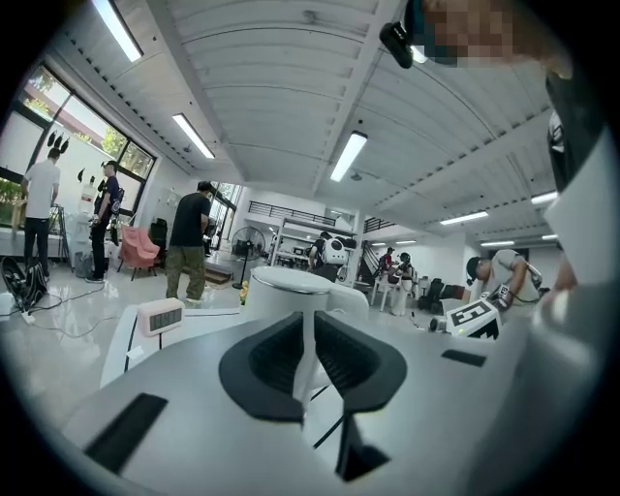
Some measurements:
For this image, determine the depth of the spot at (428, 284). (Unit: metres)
4.24 m.
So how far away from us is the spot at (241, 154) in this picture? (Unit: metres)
2.67 m.
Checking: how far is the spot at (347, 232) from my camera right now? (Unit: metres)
3.71 m.
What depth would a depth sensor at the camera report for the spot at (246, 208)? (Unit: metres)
5.11 m.
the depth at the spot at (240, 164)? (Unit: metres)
3.03 m.
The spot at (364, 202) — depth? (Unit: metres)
4.00 m.
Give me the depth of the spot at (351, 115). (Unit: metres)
1.45 m.
